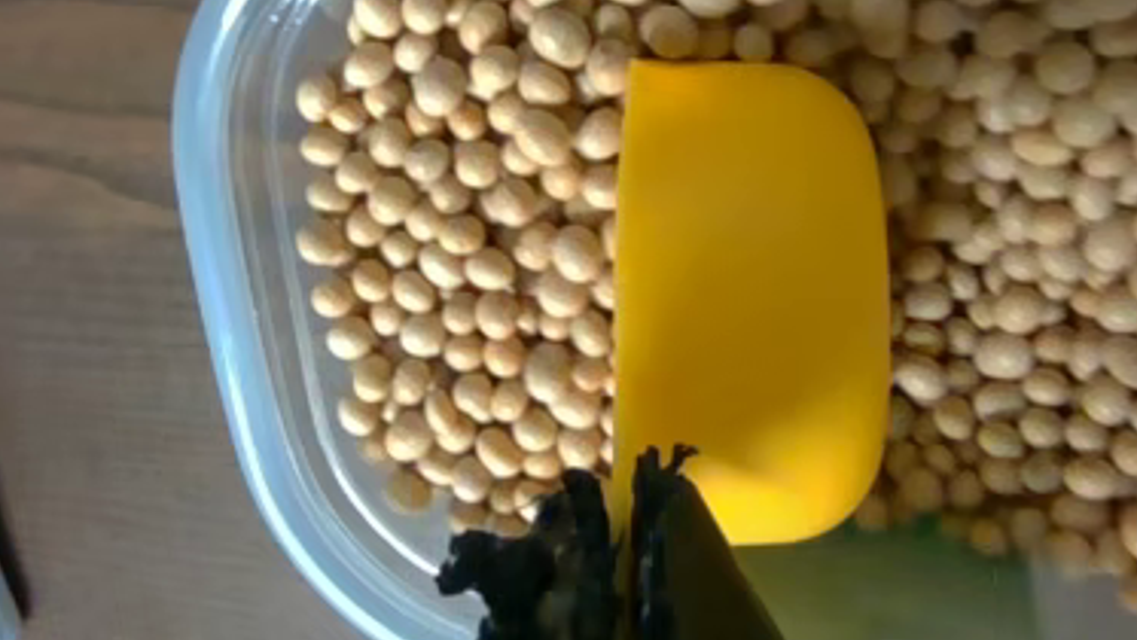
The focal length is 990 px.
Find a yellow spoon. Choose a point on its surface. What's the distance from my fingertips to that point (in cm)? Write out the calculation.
Where the fingertips would meet: pixel (588, 571), depth ≈ 9.5 cm
Yellow spoon: pixel (754, 321), depth ≈ 11.3 cm
Forward = object depth - fingertip depth = 11.3 - 9.5 = 1.8 cm
Right of the fingertips ≈ 1.9 cm
Down from the fingertips ≈ -2.2 cm
Total distance = √(forward² + right² + down²) = √(1.8² + 1.9² + (-2.2)²) = 3.4 cm
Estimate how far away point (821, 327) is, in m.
0.114
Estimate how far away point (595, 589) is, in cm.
7.6
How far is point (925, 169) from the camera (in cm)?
12.6
